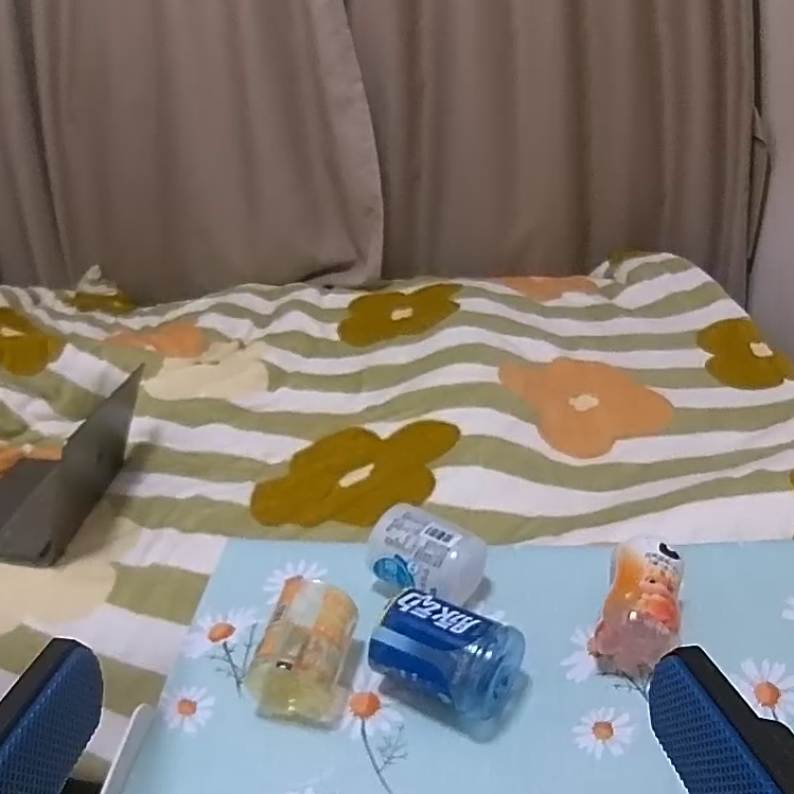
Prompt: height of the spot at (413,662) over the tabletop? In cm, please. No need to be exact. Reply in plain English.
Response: Its height is 5 cm.

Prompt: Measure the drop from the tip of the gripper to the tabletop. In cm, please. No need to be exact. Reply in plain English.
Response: The tips are 28 cm up.

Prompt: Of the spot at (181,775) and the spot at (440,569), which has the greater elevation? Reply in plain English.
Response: The spot at (440,569) is higher.

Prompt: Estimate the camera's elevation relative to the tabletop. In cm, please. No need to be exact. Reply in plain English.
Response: It's 38 cm up.

